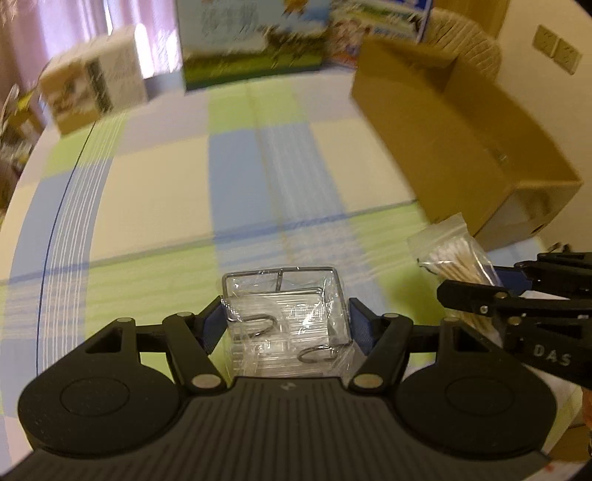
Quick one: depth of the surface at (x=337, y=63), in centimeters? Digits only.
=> 51.4
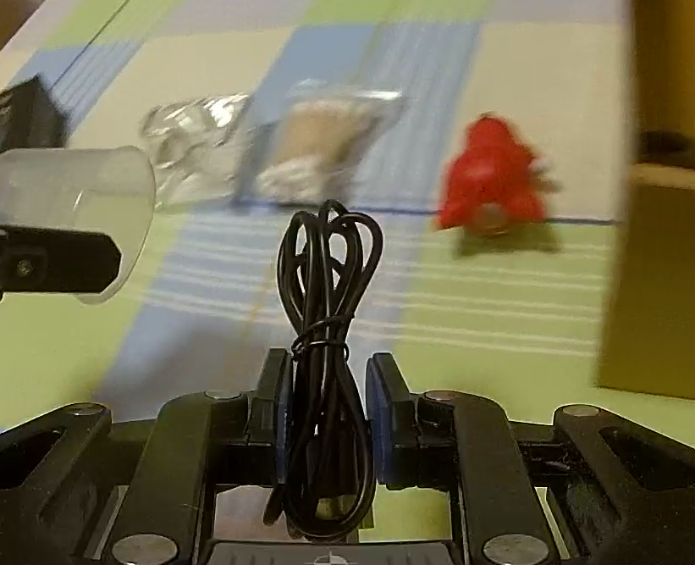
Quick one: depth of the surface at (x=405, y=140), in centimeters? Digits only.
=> 36.5
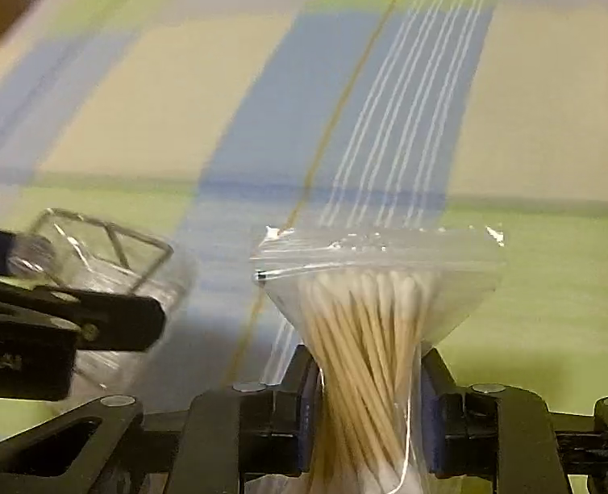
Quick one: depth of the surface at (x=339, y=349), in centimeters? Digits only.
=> 13.5
